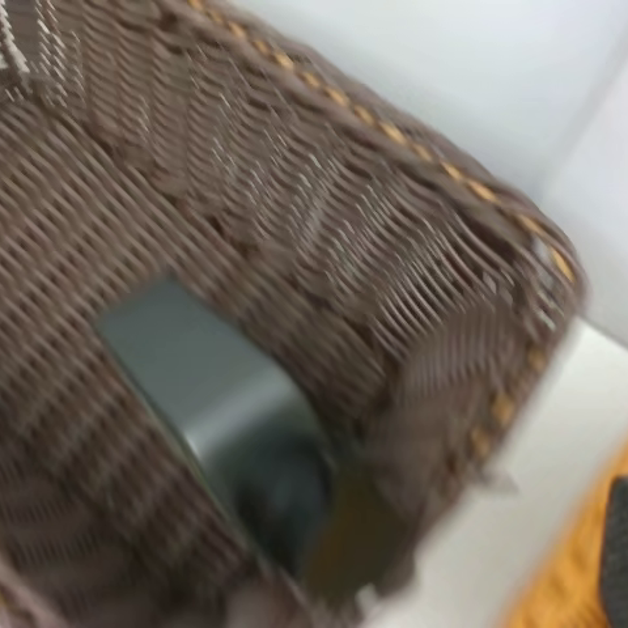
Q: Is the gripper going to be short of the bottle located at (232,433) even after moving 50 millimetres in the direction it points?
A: yep
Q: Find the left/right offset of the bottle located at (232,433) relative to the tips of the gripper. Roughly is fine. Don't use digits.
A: fifteen millimetres to the left
